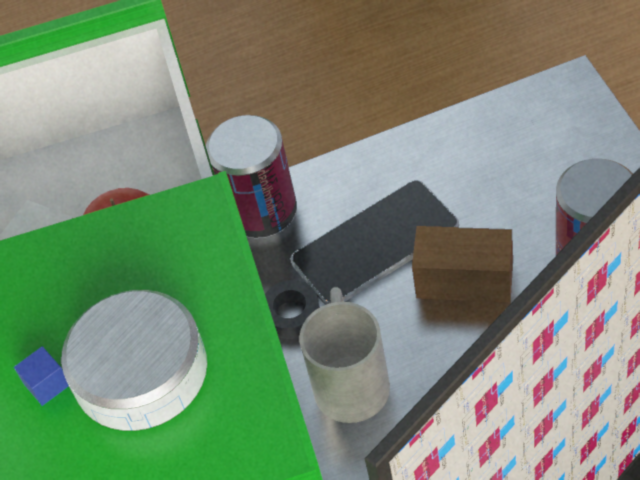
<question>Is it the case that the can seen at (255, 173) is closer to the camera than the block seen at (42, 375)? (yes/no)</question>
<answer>no</answer>
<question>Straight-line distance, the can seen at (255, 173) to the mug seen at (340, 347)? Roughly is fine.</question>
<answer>A straight line from the can seen at (255, 173) to the mug seen at (340, 347) would be 0.2 metres long.</answer>
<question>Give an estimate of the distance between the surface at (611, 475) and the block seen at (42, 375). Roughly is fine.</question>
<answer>Measured point to point, the surface at (611, 475) and the block seen at (42, 375) are 0.4 metres apart.</answer>
